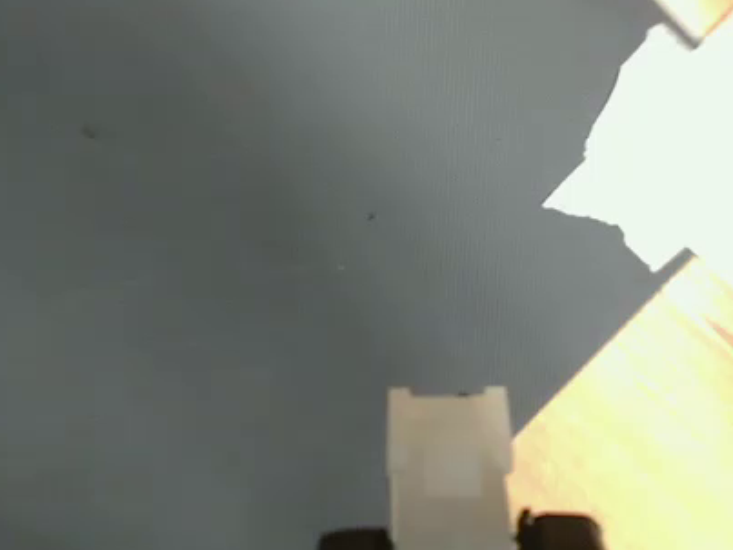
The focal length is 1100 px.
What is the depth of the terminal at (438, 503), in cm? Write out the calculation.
Real size ≈ 1.1 cm
Edges: (389, 505), (507, 501)
Size in pixels = √((507 - 389)² + (505 - 501)²) = 118 px
Depth = focal length × real size / size in pixels = 1100 × 1.1 / 118 = 10.3 cm
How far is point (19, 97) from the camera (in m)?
0.218
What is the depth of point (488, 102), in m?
0.230
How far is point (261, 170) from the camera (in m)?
0.228
